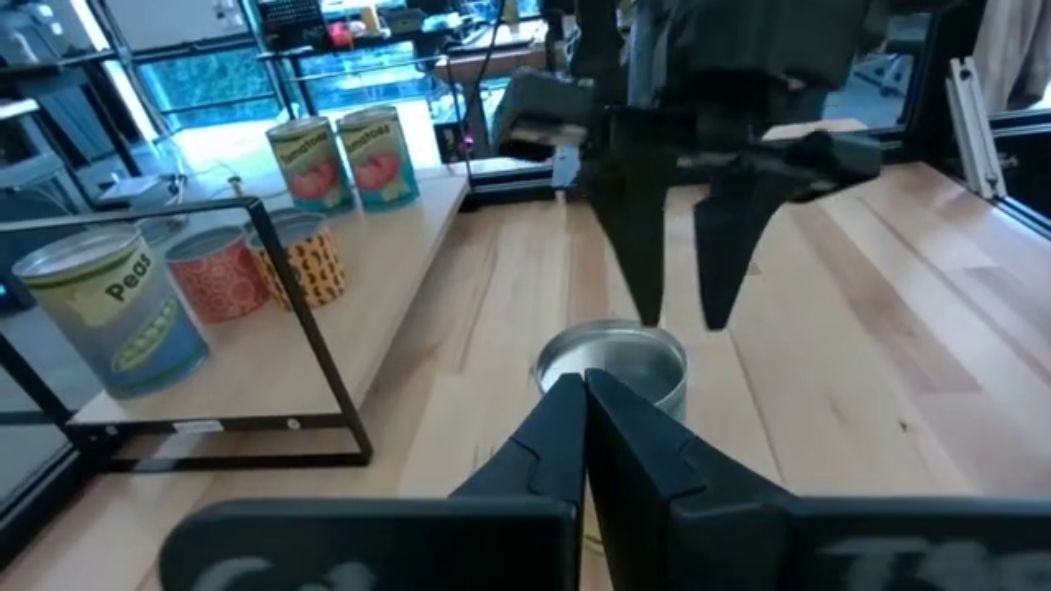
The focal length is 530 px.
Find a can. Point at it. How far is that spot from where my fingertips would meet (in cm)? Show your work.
Where the fingertips would meet: pixel (580, 393), depth ≈ 11.0 cm
Can: pixel (92, 278), depth ≈ 32.0 cm
Forward = object depth − fingertip depth = 32.0 − 11.0 = 21.0 cm
Right of the fingertips ≈ -27.7 cm
Down from the fingertips ≈ -3.3 cm
Total distance = √(forward² + right² + down²) = √(21.0² + (-27.7)² + (-3.3)²) = 34.9 cm
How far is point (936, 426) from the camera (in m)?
0.30
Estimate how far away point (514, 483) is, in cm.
6.2
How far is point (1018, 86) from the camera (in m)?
1.73
